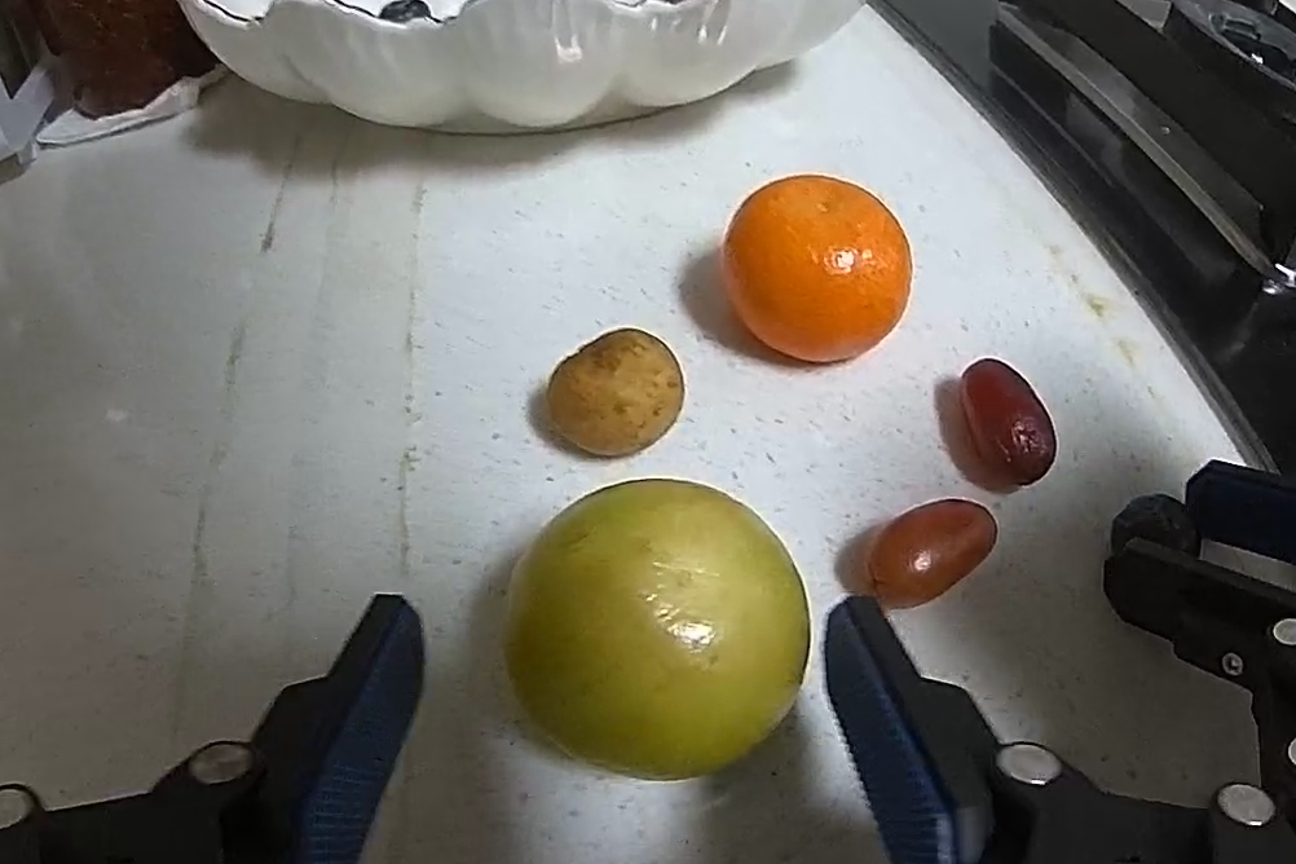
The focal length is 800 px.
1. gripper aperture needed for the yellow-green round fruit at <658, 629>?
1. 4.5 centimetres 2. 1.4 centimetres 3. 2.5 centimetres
1
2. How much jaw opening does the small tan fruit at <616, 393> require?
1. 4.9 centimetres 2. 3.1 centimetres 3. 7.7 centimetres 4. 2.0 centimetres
2
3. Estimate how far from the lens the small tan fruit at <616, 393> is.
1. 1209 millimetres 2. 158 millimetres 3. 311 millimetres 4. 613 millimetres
2
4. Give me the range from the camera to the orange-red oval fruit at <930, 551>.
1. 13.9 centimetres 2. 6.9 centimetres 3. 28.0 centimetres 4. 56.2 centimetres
1
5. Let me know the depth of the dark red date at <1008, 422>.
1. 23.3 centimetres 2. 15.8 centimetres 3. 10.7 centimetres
2
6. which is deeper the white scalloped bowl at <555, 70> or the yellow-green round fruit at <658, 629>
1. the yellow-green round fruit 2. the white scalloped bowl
2
